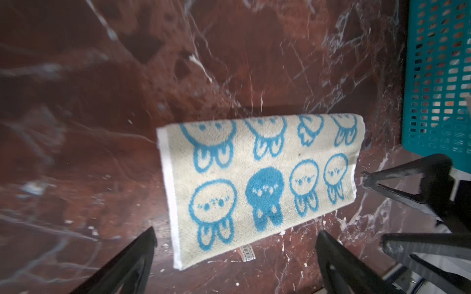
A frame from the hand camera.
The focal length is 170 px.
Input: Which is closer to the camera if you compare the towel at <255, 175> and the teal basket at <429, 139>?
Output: The towel sits closer.
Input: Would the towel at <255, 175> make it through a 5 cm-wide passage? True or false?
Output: false
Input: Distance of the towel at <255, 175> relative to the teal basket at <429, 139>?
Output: 0.316 m or so.
